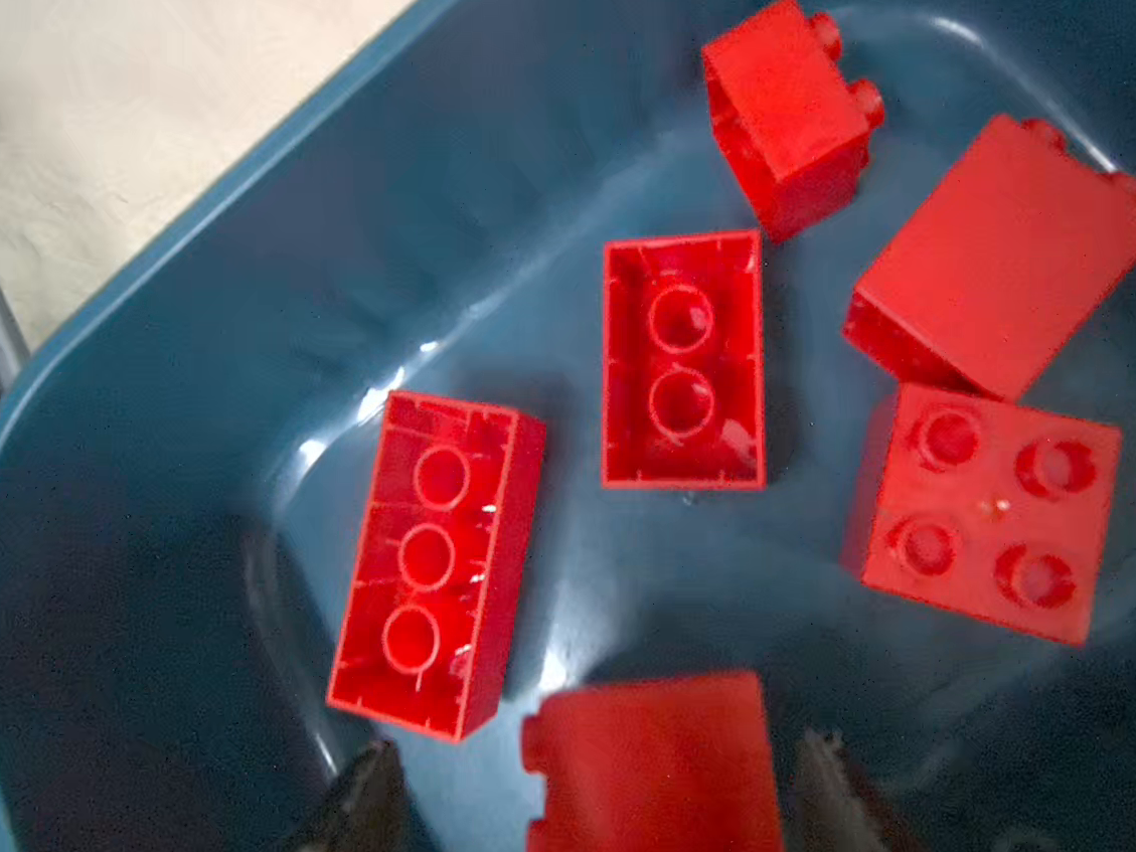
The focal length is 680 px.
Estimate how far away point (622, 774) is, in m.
0.118
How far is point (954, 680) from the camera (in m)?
0.138
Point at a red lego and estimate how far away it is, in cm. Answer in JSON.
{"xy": [654, 831], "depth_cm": 11.4}
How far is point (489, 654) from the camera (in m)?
0.145
